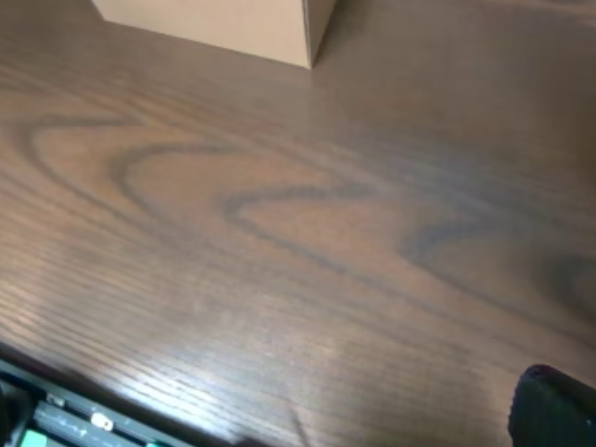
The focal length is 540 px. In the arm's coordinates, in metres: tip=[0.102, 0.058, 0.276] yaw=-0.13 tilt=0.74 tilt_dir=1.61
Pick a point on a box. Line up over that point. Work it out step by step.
Box: at (259, 20)
Going straight down, the gripper lands at: (316, 385)
Gap right in the image ≈ -0.033 m
Gap up in the image ≈ 0.251 m
Image right, in the arm's axes = (cos(yaw), sin(yaw)) = (cos(-0.13), sin(-0.13)) = (0.992, -0.130)
Image up, in the arm's axes = (-sin(yaw), cos(yaw)) = (0.130, 0.992)
Move = gap right · image right + gap up · image up = -0.033 · (0.992, -0.130) + 0.251 · (0.130, 0.992) = (0.000, 0.253) m
New position = tip + move = (0.102, 0.058) + (0.000, 0.253) = (0.102, 0.311) m
Length of the move = √(0.000² + 0.253²) = 0.253 m
Lined up before the move (within 0.02 m)? 0.253 ≥ 0.02, so no
